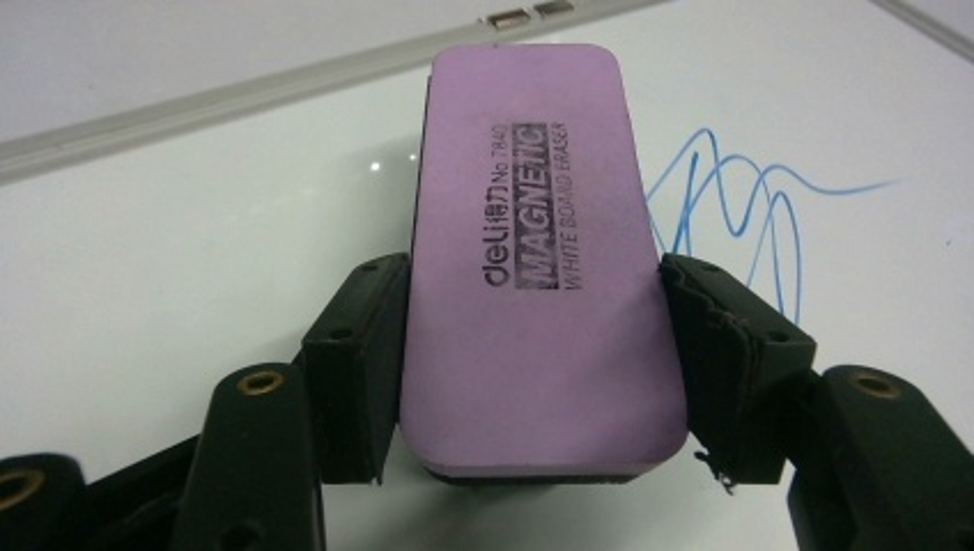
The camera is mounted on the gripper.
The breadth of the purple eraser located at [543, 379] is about 4.5 cm.
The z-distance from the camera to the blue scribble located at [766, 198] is 18.5 cm.
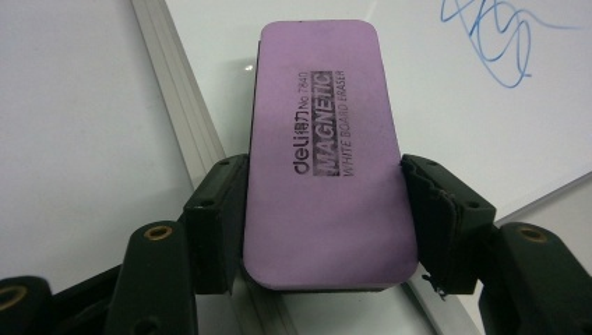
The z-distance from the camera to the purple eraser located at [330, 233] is 8.4 cm.
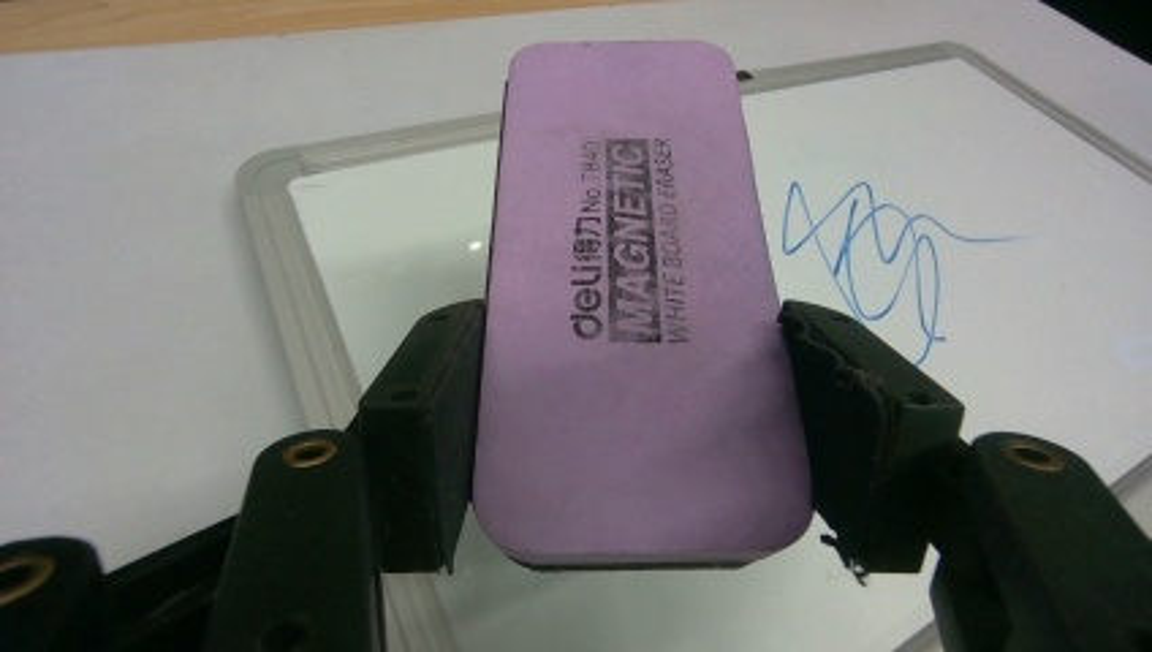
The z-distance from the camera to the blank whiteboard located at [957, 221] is 27.7 cm.
